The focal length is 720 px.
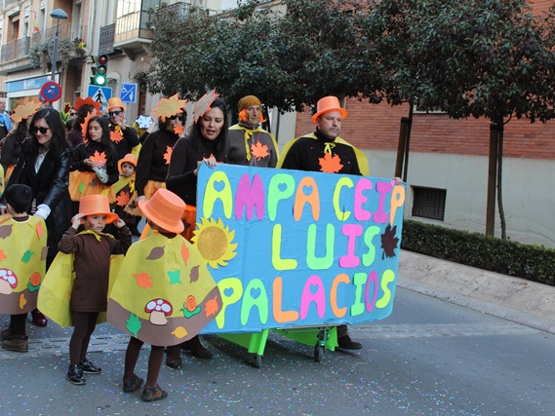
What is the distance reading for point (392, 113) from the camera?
16.7 meters

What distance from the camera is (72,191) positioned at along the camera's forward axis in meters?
7.97

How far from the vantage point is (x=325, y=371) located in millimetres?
5309

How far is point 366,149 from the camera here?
17257mm

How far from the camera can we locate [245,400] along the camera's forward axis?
452 centimetres

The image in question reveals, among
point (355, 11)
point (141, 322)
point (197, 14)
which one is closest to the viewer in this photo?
point (141, 322)

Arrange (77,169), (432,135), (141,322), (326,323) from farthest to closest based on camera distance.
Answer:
(432,135) > (77,169) > (326,323) > (141,322)

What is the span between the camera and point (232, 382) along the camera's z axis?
4.86 metres

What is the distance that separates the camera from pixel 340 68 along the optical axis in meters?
12.2

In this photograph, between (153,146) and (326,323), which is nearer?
(326,323)

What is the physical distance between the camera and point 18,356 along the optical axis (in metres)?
5.03

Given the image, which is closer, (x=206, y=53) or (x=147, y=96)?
(x=206, y=53)

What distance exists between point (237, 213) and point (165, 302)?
0.96 metres

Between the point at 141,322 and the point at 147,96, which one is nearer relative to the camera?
the point at 141,322

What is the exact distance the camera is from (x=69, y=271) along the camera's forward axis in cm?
456

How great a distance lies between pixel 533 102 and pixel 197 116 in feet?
20.7

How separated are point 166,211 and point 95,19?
34.4 meters

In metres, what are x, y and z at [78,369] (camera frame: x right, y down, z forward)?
(-1.26, 1.02, 4.55)

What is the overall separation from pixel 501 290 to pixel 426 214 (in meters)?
7.00

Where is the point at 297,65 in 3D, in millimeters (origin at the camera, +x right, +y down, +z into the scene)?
(378, -2633, 13364)

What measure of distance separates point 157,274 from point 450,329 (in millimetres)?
4016

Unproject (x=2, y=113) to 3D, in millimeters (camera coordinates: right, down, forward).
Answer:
(-5073, -1745, 13277)

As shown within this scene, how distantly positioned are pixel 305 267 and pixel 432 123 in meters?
10.8
